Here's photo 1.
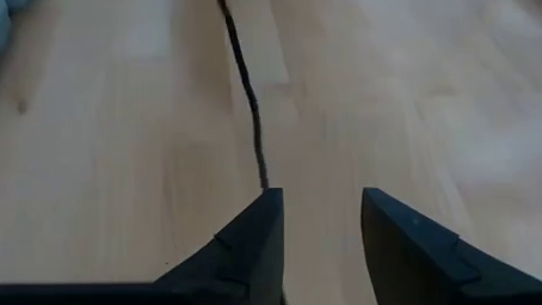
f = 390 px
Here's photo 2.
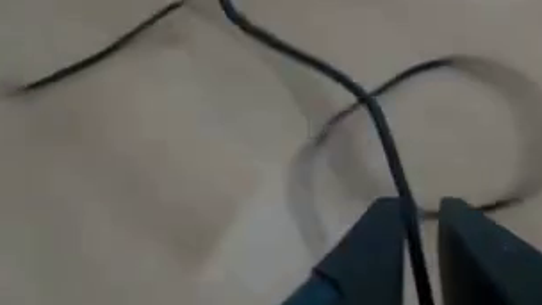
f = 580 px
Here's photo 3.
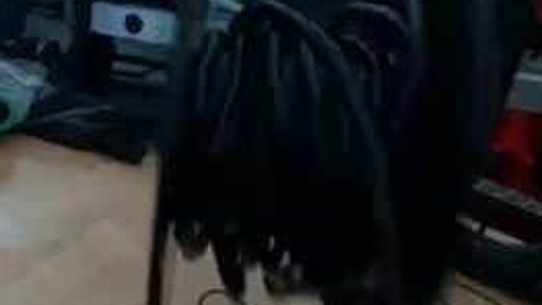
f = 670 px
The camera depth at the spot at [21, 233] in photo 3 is 35.9 centimetres.
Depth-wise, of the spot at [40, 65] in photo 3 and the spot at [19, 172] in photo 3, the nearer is the spot at [19, 172] in photo 3.
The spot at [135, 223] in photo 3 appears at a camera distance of 42.7 centimetres.
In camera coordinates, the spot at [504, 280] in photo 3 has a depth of 57.1 centimetres.
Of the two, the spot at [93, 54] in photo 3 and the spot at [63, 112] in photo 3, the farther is the spot at [63, 112] in photo 3.
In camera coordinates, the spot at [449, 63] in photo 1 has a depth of 31.7 centimetres.
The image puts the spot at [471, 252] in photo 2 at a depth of 8.3 centimetres.
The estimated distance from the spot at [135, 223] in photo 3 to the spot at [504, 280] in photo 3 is 31.1 centimetres.
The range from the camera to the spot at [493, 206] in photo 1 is 23.1 centimetres.
